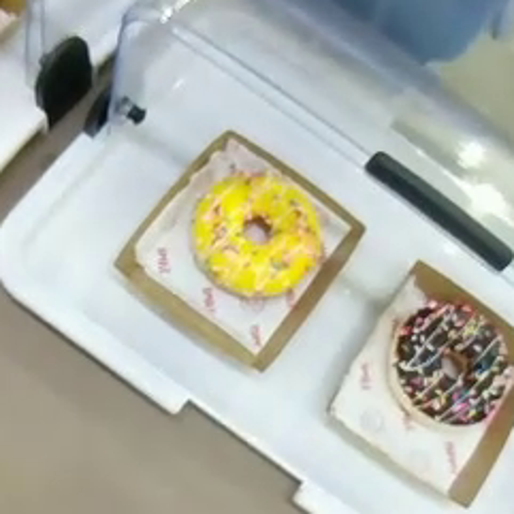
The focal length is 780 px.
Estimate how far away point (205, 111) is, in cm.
58.0
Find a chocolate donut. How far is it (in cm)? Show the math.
Pixel: (448, 365)
Endpoints: (450, 303), (450, 425)
Apparent size = 425 - 303 = 122 px
Real size ≈ 9.0 cm
Depth = focal length * real size / apparent size = 780 * 9.0 / 122 = 57.5 cm
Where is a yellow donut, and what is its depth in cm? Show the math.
Pixel: (239, 207)
Endpoints: (192, 240), (320, 231)
Apparent size = sqrt((320 - 192)^2 + (240 - 231)^2) = 128 px
Real size ≈ 9.3 cm
Depth = focal length * real size / apparent size = 780 * 9.3 / 128 = 56.7 cm
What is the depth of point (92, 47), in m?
0.527
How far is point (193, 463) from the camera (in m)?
0.539
